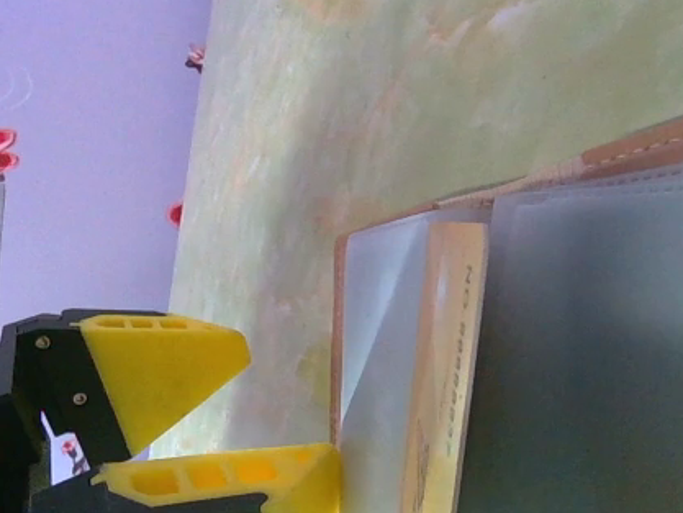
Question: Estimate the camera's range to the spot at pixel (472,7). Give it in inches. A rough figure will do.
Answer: 6 in.

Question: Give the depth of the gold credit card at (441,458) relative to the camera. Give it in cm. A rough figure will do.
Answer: 8 cm.

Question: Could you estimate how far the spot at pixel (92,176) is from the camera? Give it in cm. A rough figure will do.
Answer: 68 cm.

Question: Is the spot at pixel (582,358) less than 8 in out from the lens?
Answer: Yes.

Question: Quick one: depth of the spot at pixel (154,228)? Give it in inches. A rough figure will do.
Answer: 27 in.

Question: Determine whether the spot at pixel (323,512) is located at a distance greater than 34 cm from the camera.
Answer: No.

